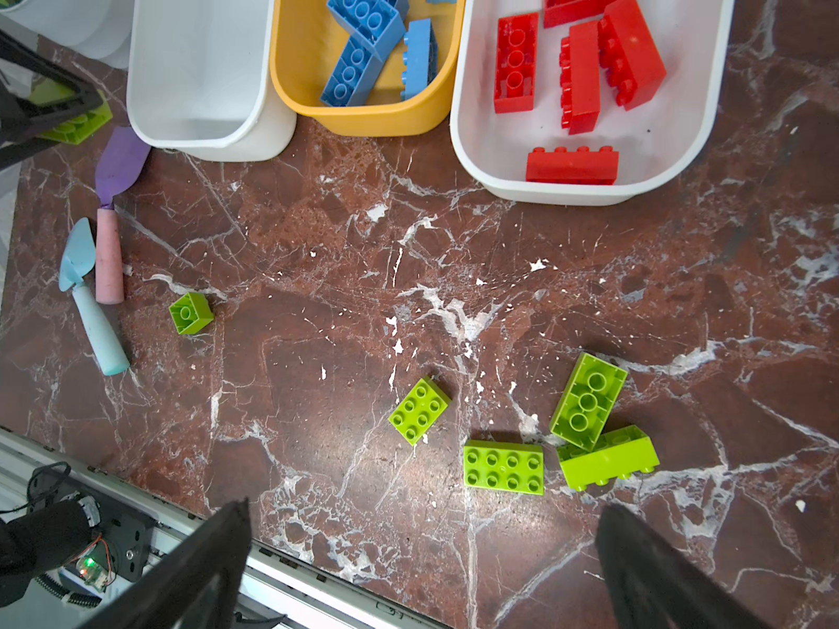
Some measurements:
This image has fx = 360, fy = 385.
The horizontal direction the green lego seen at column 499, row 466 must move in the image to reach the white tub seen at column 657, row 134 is right.
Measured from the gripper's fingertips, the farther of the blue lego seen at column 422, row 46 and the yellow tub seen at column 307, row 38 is the yellow tub.
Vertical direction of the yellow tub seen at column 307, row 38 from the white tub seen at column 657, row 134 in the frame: up
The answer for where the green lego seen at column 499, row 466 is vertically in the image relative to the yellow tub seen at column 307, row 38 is down.
